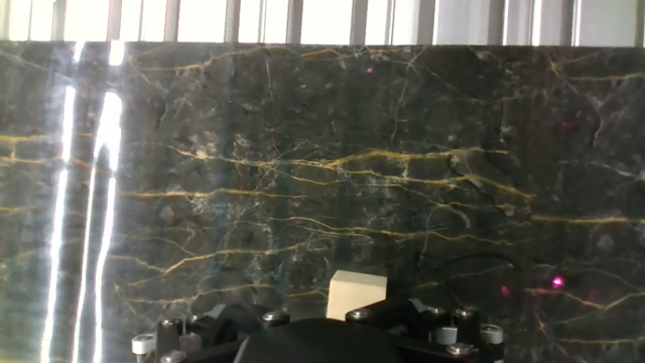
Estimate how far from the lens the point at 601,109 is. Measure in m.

0.255 meters

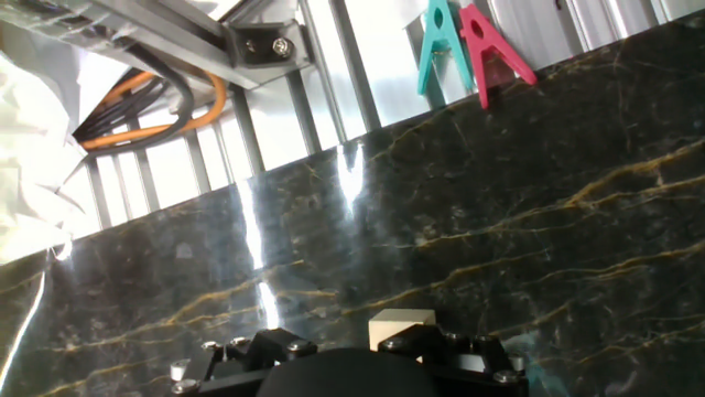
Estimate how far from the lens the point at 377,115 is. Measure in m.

0.298 meters

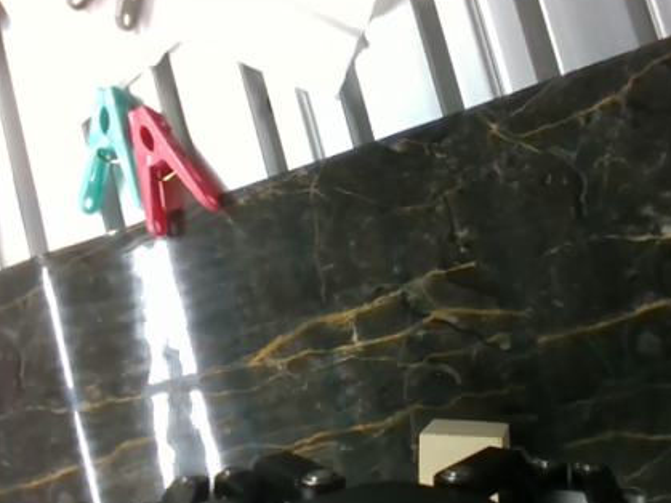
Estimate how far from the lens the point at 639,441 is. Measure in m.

0.263 meters

